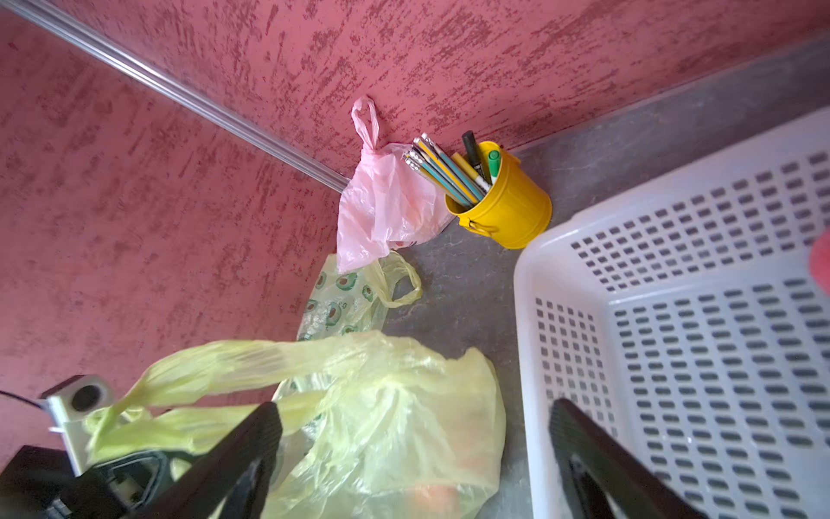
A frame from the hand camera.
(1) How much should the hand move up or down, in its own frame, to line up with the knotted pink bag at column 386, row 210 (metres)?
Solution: down 0.070 metres
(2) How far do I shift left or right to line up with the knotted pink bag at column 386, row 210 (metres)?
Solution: left 0.043 metres
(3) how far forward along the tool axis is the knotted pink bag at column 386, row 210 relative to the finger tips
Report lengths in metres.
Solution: 0.406 metres
